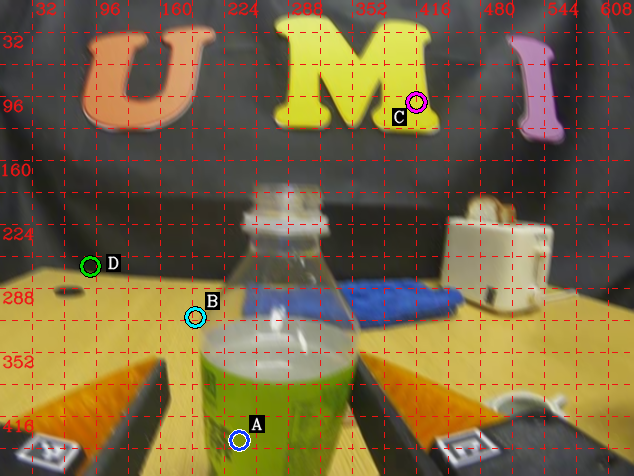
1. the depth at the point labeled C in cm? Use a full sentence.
Seen from the camera, the point labeled C lies at a depth of 64.2 cm.
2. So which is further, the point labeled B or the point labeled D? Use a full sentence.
Ranking the point labeled B and the point labeled D by depth, the farther comes out as the point labeled D.
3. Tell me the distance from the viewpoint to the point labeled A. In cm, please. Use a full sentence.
The point labeled A sits 11.1 cm from the camera.
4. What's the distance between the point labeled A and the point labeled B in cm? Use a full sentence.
distance from the point labeled A to the point labeled B is roughly 36.0 cm
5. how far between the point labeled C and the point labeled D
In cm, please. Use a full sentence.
Measured in 3D, the distance from the point labeled C to the point labeled D is 76.1 cm.
